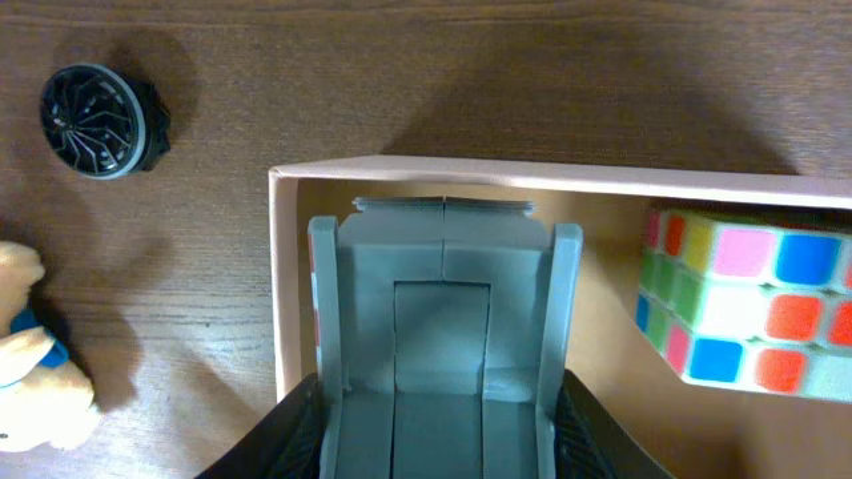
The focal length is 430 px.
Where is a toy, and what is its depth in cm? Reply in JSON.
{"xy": [743, 308], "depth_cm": 14.0}
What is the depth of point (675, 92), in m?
0.181
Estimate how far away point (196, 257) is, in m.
0.234
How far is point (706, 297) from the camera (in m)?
0.142
